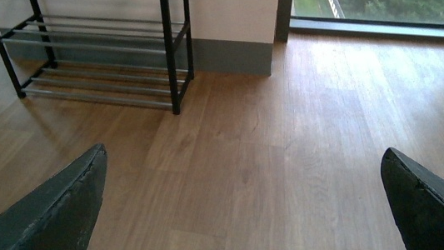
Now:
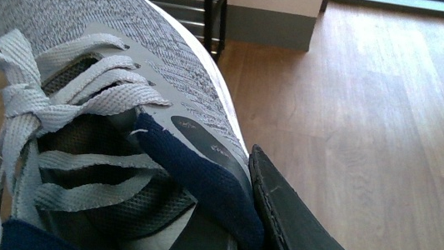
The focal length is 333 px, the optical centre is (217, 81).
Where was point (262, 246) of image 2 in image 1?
on the gripper
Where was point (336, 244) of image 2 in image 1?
on the gripper
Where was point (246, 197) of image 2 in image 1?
on the gripper
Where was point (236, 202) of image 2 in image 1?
on the gripper
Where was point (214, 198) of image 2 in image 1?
on the gripper
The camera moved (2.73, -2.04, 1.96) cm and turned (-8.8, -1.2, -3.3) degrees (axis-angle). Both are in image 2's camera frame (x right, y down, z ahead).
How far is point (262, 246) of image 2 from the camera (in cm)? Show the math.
In image 1: it moves with the camera, so can't triangulate
Depth by eye ~ 7.0 cm
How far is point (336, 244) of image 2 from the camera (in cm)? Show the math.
In image 1: it moves with the camera, so can't triangulate
Depth by eye ~ 6.3 cm
